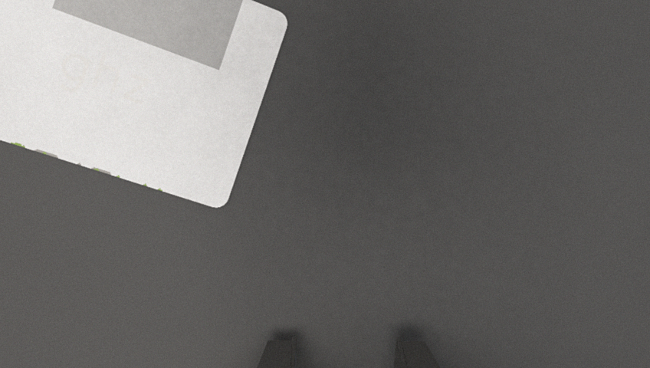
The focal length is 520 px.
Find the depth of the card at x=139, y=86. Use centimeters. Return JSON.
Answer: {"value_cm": 13.0}
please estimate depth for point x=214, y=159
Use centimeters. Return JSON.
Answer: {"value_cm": 13.5}
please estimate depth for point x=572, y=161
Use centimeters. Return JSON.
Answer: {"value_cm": 15.5}
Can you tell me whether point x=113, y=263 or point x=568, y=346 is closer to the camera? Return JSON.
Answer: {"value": "point x=113, y=263"}
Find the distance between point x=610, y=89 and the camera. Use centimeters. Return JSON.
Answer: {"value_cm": 15.5}
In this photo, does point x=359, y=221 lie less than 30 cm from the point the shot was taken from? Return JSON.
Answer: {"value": true}
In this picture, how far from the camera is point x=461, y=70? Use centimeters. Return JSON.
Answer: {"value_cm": 14.6}
